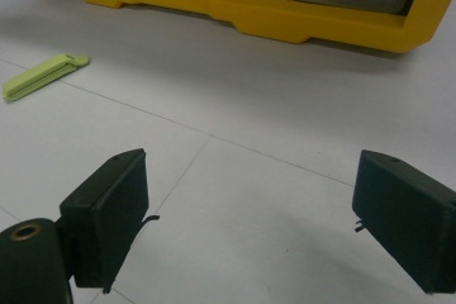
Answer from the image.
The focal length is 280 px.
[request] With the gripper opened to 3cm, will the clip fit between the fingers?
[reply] Yes.
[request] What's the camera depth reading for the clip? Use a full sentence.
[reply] By my estimate, the clip is 20.8cm from the camera.
